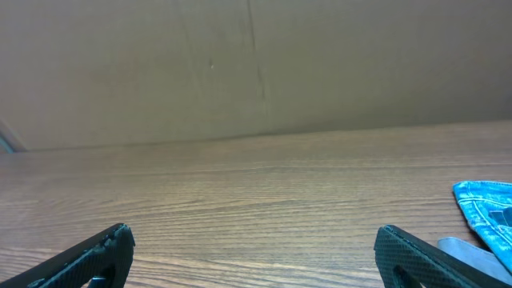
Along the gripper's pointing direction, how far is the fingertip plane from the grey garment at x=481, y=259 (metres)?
0.100 metres
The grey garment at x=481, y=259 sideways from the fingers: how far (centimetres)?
20.8 centimetres right
